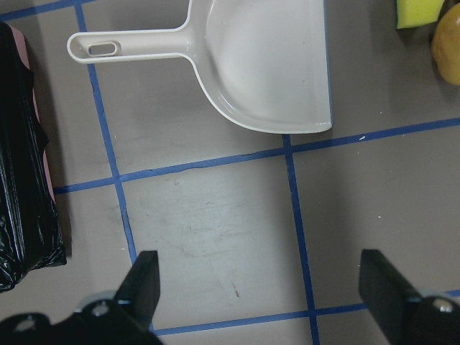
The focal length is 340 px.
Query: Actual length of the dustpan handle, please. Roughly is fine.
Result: 13 centimetres
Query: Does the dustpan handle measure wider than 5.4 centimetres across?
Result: no
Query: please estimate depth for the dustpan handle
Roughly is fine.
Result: 36 centimetres
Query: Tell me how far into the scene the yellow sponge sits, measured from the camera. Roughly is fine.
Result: 39 centimetres
